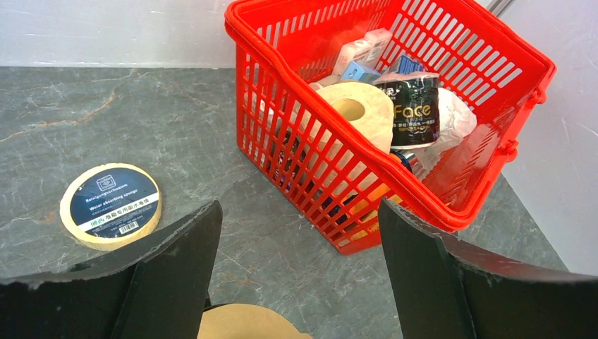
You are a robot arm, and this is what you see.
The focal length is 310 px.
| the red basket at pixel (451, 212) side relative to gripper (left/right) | right |
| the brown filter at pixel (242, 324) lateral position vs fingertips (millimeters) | left 41 |
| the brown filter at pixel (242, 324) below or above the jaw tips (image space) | below |
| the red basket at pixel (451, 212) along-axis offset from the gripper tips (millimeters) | 54 |
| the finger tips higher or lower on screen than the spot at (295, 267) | higher |
